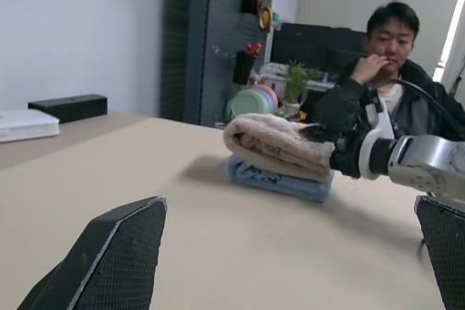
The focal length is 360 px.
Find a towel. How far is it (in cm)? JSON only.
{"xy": [267, 139], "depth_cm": 47.9}
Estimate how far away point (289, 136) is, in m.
0.48
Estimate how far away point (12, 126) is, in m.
0.54
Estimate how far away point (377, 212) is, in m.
0.48
